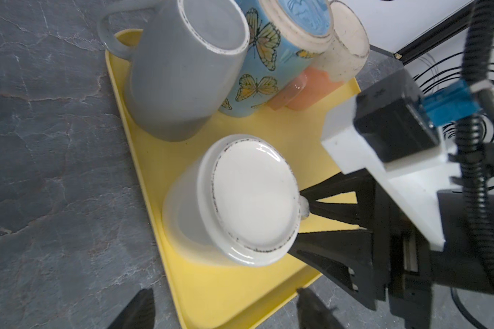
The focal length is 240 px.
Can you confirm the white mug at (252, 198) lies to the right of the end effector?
Yes.
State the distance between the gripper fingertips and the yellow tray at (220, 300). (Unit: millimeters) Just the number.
128
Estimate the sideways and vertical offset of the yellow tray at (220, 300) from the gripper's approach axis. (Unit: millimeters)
3 to the left; 105 down
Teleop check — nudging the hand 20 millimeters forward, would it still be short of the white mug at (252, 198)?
Yes.
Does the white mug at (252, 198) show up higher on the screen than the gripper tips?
Yes.
